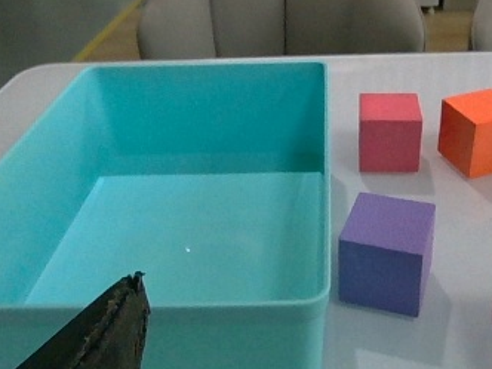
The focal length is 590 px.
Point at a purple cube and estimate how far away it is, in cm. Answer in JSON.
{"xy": [386, 251], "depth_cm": 38.8}
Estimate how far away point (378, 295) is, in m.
0.414
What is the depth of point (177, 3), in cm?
98.7
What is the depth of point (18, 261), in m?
0.426
